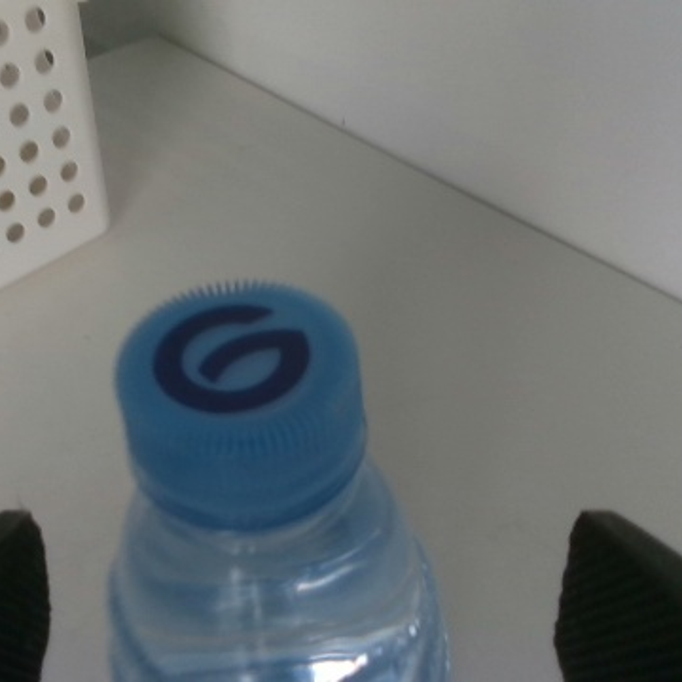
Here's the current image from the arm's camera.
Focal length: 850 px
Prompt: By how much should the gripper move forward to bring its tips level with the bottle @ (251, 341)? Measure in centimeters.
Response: 24 cm

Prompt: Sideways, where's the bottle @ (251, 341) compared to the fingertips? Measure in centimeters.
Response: 1 cm left

